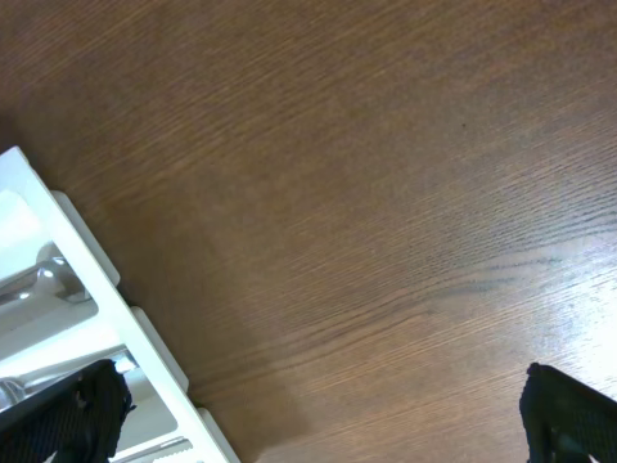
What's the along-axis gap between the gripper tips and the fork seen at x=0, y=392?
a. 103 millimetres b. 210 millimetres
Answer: b
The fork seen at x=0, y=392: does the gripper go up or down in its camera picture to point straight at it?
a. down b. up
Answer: a
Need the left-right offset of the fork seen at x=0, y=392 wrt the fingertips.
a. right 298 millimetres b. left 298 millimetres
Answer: b
